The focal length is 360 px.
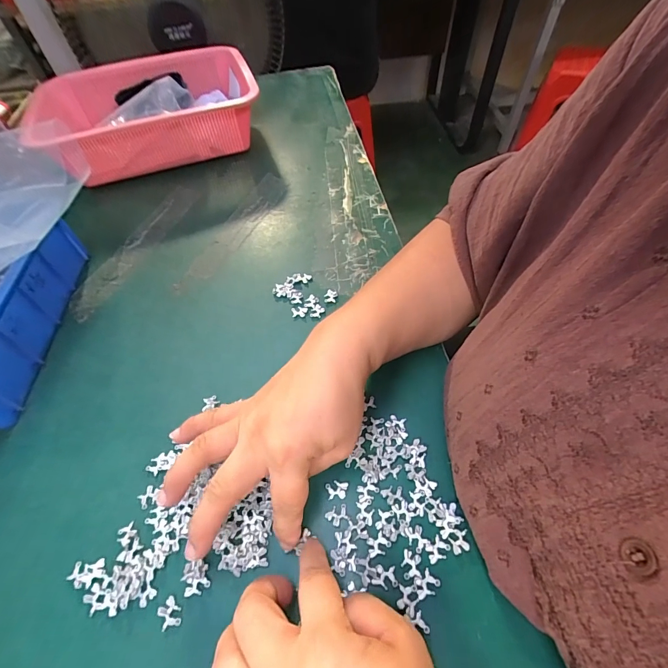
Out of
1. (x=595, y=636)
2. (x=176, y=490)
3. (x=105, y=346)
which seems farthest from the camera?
(x=105, y=346)

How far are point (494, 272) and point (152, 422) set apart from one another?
11.74 inches

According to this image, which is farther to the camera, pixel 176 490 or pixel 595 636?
pixel 176 490

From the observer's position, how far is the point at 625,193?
0.549 ft

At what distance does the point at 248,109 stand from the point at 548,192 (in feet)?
1.342

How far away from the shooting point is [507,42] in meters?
1.670

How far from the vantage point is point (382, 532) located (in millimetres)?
240

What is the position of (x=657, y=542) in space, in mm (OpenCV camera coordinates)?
(126, 81, 139)

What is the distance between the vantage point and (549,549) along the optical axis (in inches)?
6.87

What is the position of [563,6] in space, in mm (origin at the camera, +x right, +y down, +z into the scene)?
(927, -1323, 1439)

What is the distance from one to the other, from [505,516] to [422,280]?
168 mm

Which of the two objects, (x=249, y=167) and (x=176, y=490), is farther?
(x=249, y=167)

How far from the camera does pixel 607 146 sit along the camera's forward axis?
0.179 metres

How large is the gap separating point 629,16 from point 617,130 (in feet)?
7.001

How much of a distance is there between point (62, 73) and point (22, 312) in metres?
0.449

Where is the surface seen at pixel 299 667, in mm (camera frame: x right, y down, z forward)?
(-15, 145, 155)

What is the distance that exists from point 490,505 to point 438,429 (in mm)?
76

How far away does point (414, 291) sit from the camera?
0.905 feet

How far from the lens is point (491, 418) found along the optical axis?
0.206 metres

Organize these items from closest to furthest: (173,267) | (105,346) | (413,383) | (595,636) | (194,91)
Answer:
(595,636) < (413,383) < (105,346) < (173,267) < (194,91)

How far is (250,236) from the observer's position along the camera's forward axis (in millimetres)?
424

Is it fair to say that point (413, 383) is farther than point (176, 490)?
Yes

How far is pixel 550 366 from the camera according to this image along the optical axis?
7.01 inches
